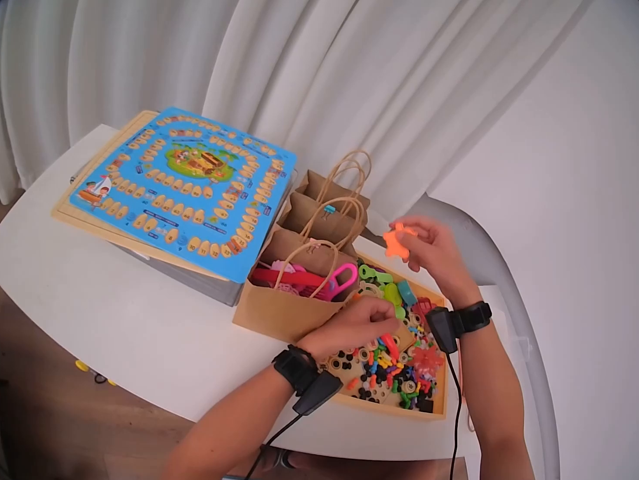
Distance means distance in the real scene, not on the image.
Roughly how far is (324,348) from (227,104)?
0.686 meters

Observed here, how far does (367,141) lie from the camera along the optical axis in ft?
2.711

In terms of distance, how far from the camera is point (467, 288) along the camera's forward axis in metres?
0.326

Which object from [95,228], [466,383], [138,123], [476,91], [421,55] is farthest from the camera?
[476,91]

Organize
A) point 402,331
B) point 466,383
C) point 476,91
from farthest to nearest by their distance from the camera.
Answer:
point 476,91
point 402,331
point 466,383

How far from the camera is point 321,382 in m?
0.312

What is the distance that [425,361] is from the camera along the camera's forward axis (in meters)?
0.455

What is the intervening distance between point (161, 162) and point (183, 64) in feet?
1.535

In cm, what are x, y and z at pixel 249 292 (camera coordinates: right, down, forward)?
(-7.8, 5.8, 28.6)

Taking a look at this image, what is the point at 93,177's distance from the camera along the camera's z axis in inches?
10.73

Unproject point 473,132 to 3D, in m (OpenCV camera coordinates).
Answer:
(0.577, -0.414, 0.827)

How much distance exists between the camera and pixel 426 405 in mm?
421

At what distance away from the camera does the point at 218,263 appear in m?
0.296

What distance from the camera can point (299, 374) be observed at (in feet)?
0.991

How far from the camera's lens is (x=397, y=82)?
2.217 feet

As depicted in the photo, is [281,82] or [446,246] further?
[281,82]

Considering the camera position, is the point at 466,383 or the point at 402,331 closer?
the point at 466,383

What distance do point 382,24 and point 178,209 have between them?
68.1 centimetres

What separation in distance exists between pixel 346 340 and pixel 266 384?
11.9cm

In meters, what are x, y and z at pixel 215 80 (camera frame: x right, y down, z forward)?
(-0.279, -0.434, 0.587)

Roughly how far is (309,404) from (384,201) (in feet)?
3.175

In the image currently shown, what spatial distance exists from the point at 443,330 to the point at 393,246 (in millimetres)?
147
